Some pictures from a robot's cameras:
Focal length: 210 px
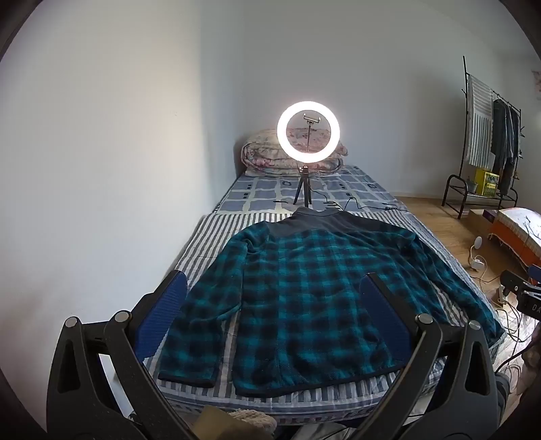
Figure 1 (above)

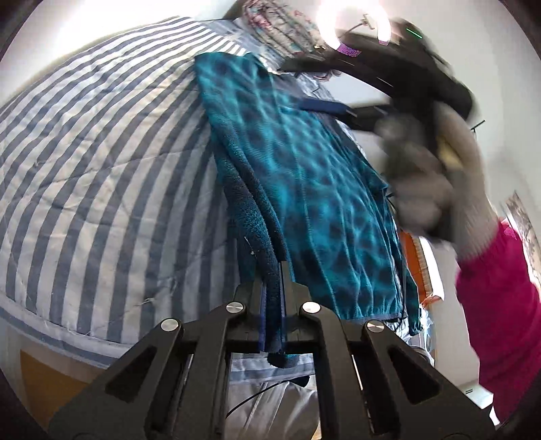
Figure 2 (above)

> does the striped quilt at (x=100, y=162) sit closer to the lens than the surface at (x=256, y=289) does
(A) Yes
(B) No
(B)
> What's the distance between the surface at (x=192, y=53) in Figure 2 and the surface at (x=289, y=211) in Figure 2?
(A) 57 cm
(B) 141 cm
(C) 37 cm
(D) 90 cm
(C)
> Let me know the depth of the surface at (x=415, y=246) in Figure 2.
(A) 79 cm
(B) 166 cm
(B)
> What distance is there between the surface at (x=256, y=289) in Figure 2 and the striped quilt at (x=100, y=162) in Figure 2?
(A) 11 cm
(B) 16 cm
(B)
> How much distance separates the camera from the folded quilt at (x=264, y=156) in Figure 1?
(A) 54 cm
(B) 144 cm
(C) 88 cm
(B)
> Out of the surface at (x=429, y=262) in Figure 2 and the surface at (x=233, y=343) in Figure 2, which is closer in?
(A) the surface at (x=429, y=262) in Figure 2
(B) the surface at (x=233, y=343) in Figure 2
(B)
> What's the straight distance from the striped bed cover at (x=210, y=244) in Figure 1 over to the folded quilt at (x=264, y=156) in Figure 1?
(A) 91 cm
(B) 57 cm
(A)
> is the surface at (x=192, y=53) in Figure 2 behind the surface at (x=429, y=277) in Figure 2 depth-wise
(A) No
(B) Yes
(A)
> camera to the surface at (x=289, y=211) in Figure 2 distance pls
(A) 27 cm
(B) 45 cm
(A)
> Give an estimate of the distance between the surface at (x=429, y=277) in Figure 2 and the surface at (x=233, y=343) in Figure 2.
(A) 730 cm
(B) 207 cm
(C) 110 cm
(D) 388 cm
(B)
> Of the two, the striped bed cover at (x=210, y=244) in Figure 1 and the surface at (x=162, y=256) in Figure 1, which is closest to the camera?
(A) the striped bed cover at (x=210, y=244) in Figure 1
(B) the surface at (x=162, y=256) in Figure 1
(B)
